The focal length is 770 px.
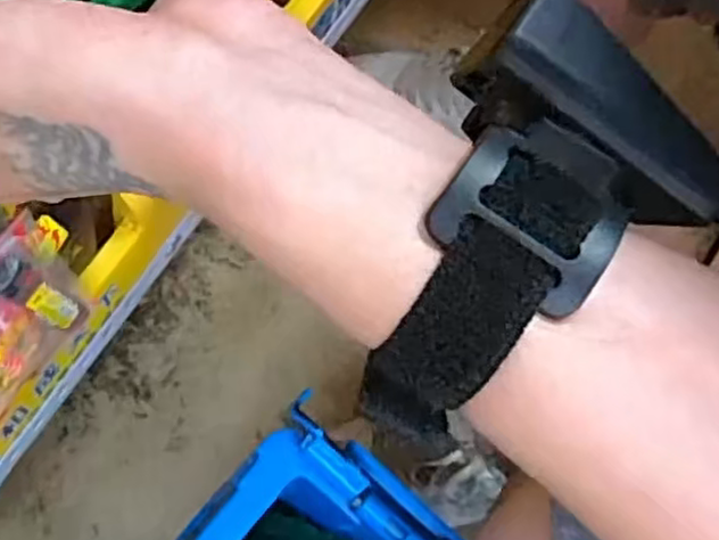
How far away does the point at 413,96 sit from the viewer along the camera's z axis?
0.801 meters

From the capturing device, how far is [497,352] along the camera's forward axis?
0.536ft

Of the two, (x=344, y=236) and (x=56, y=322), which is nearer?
(x=344, y=236)

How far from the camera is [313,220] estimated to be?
16.2cm

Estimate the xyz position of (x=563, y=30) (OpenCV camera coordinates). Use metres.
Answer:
(0.049, -0.060, 0.201)

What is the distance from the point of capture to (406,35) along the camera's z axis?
0.949 m

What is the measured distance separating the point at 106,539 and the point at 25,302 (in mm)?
402

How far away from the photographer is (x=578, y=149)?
0.197 meters

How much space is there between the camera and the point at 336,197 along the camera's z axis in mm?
163

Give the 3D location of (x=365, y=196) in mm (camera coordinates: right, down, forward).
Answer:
(1, -16, 165)

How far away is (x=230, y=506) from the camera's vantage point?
0.366 m

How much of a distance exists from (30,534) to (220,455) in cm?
18.8

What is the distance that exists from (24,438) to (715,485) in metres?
0.438

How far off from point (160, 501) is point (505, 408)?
23.77 inches

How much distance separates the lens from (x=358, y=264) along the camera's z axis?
6.44 inches

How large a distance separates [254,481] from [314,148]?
0.243 meters

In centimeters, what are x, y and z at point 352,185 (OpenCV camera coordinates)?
(-0.2, -1.8, 16.5)

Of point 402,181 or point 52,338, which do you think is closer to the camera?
point 402,181

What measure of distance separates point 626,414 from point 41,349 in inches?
12.85

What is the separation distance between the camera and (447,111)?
78.9 cm

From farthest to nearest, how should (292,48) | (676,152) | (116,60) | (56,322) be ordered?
(56,322), (676,152), (292,48), (116,60)

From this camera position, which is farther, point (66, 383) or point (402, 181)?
point (66, 383)

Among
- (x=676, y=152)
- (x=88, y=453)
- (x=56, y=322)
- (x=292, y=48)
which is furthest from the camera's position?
(x=88, y=453)
